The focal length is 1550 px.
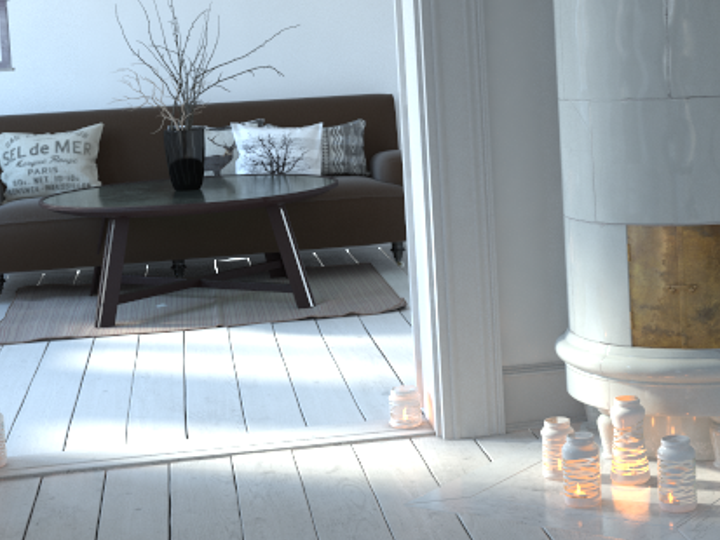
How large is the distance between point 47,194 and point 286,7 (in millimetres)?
1587

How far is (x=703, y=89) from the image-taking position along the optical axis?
3.73 metres

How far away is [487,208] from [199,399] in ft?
4.30

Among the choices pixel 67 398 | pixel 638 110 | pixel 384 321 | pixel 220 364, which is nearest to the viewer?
pixel 638 110

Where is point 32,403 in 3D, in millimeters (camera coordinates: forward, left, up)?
(5211, 1065, -430)

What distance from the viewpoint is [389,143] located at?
8027mm

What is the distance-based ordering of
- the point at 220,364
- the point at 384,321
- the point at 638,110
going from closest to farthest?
the point at 638,110
the point at 220,364
the point at 384,321

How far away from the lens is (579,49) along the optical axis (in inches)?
154

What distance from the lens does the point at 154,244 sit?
7247 millimetres

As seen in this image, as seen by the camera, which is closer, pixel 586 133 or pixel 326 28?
pixel 586 133

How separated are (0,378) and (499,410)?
2066mm

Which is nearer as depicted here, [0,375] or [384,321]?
[0,375]

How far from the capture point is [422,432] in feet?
14.5

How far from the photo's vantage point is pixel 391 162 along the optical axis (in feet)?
24.7

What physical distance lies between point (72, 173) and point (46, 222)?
0.50 meters

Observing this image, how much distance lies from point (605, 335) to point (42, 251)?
12.6 feet

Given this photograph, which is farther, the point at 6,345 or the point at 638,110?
the point at 6,345

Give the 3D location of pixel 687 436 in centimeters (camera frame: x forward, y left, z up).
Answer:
(397, -84, -43)

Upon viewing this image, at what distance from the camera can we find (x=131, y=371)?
5588 mm

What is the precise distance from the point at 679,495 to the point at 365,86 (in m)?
4.96

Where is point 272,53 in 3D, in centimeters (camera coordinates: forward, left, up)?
(816, 46, 115)

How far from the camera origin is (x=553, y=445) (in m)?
3.89

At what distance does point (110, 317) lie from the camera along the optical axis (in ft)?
21.3
